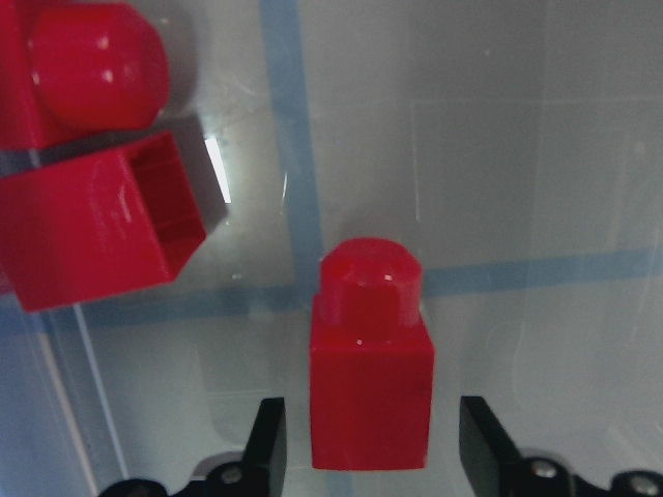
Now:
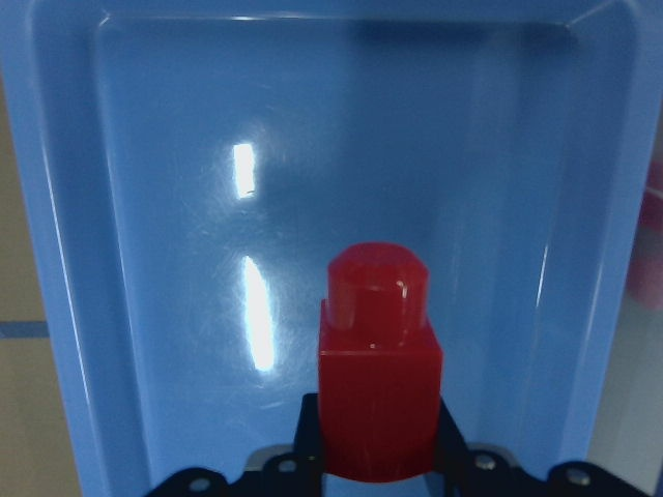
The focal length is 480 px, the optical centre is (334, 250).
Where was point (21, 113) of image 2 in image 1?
out of view
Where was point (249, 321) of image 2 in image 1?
out of view
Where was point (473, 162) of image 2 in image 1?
out of view
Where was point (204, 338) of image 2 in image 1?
out of view
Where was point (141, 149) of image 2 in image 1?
out of view
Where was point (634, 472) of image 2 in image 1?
out of view
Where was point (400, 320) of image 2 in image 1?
moved
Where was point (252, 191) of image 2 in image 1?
out of view
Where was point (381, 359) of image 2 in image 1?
moved
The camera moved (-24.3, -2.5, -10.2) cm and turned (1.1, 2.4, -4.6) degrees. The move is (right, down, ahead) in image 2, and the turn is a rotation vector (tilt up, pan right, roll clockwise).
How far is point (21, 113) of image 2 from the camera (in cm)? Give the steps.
Same point in image 1: out of view, so can't triangulate
Depth by eye ≈ 17.6 cm
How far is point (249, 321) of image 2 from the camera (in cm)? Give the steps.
Same point in image 1: out of view, so can't triangulate
Depth by eye ≈ 23.5 cm
